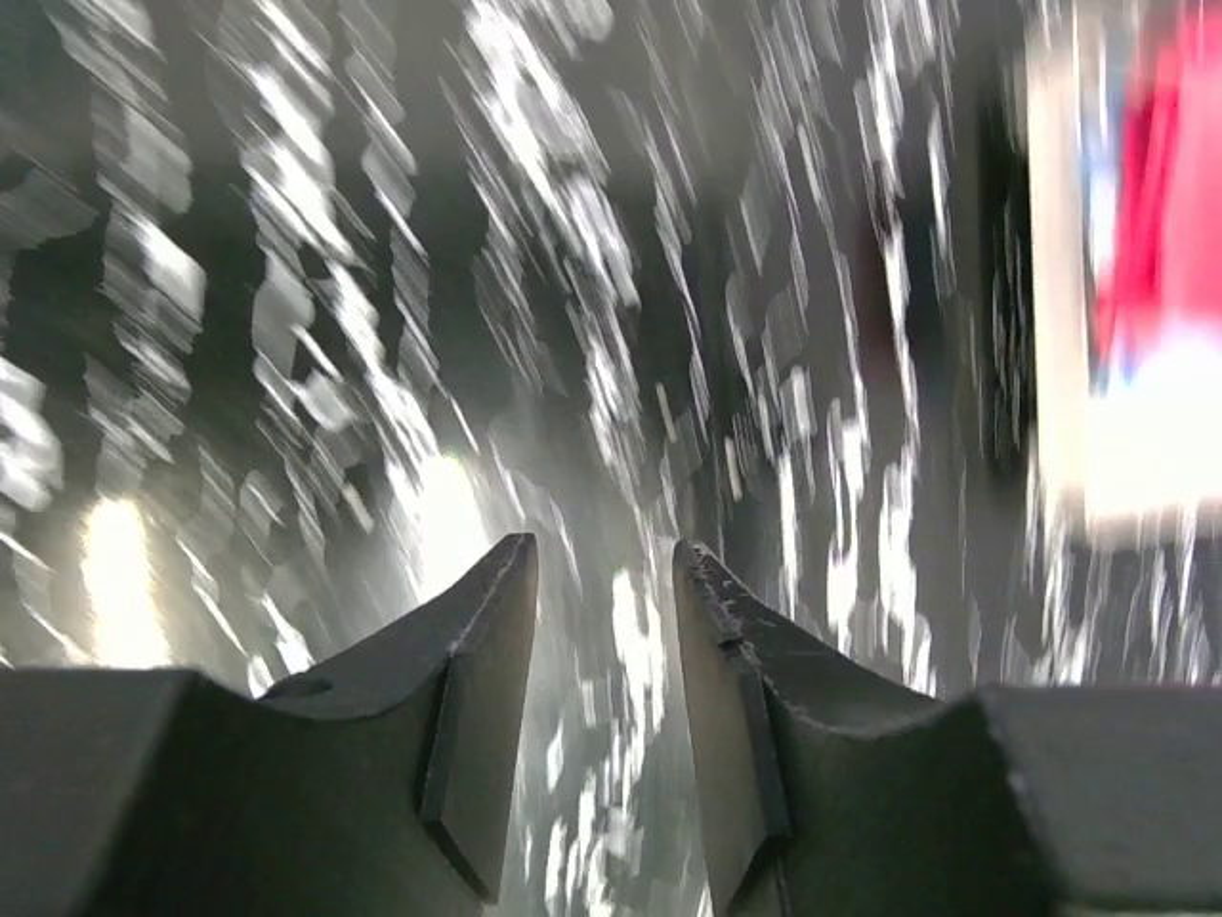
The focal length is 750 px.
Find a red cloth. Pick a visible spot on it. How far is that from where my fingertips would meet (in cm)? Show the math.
Where the fingertips would meet: at (604, 562), depth ≈ 14.9 cm
Red cloth: at (1165, 281), depth ≈ 40.9 cm
Ahead = object depth − fingertip depth = 40.9 − 14.9 = 26.0 cm
Right of the fingertips ≈ 30.9 cm
Down from the fingertips ≈ -12.1 cm
Straight-line distance = √(ahead² + right² + down²) = √(26.0² + 30.9² + (-12.1)²) = 42.2 cm
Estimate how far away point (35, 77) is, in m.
0.273
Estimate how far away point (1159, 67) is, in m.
0.398
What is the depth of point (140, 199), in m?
0.287
